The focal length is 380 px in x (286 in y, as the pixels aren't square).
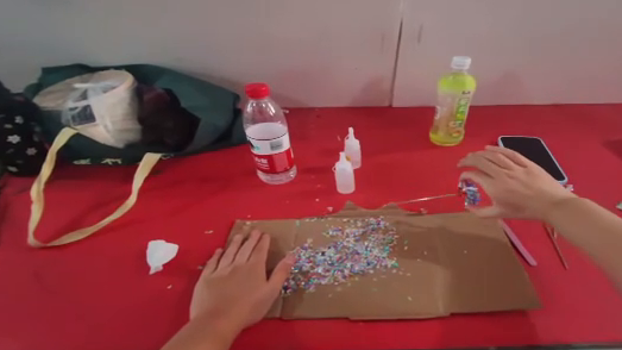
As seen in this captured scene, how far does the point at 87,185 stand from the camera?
0.717 m

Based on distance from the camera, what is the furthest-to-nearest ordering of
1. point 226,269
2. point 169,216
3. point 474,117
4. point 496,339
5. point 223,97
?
point 474,117
point 223,97
point 169,216
point 226,269
point 496,339

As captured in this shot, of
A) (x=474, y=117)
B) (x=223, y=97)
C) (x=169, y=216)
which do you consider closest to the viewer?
(x=169, y=216)

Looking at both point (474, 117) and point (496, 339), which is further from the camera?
point (474, 117)

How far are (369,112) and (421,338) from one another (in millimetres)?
625

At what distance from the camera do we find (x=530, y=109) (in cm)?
80.8

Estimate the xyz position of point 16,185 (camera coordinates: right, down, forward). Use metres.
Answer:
(-0.509, 0.017, 0.741)

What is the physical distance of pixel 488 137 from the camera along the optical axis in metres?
0.716

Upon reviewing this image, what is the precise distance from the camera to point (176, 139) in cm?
72.6

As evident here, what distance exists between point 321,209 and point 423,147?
278 mm

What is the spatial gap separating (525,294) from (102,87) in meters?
0.776

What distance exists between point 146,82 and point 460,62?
0.565 metres

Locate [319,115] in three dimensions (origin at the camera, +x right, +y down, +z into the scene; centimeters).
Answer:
(2.2, -18.8, 87.1)

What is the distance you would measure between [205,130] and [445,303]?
19.86 inches

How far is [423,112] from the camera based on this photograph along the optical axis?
866mm

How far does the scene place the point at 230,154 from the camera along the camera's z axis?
755 millimetres

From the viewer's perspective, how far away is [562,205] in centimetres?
38.0

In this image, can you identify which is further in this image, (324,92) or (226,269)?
(324,92)

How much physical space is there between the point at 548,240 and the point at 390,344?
26.8 cm

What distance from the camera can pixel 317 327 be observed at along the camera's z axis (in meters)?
0.427

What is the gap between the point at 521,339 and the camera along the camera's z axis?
1.295 feet

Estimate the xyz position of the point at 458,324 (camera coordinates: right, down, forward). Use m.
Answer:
(0.159, 0.208, 0.411)

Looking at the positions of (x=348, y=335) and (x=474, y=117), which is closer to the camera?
(x=348, y=335)
